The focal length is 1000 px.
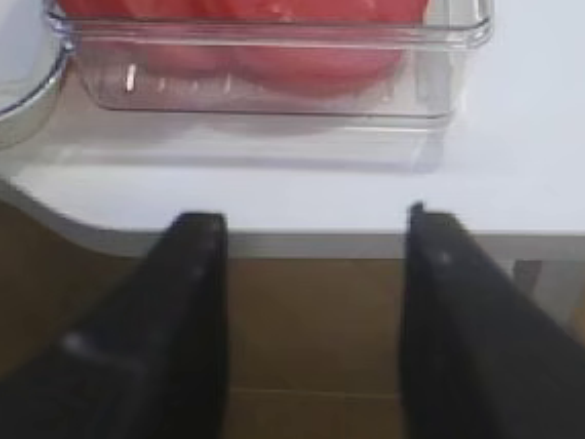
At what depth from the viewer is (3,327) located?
1149mm

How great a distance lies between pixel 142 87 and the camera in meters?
0.318

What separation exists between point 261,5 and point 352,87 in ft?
0.127

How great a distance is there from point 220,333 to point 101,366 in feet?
0.107

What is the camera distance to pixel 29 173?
32.1cm

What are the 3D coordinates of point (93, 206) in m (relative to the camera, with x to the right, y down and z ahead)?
(-0.062, -0.004, 0.315)

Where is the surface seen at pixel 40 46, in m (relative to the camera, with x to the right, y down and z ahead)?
(-0.087, -0.059, 0.342)

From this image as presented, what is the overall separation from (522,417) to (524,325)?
1.7 centimetres

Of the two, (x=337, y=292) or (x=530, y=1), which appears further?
(x=337, y=292)

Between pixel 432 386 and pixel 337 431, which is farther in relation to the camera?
pixel 337 431

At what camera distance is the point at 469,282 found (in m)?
0.099

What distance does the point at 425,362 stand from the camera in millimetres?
104

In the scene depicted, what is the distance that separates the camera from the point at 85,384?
3.18 inches

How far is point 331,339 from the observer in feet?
3.712

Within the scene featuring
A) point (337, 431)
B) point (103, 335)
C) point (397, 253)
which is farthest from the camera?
point (337, 431)

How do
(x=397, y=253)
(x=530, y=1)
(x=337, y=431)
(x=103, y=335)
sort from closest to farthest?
(x=103, y=335), (x=397, y=253), (x=530, y=1), (x=337, y=431)

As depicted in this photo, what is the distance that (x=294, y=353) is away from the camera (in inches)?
44.31

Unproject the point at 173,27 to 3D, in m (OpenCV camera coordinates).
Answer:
(-0.034, -0.055, 0.285)

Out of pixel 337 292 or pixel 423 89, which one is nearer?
pixel 423 89

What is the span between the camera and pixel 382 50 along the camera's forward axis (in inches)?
11.71

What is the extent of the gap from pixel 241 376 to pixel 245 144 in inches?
32.09

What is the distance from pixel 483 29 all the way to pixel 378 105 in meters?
0.053
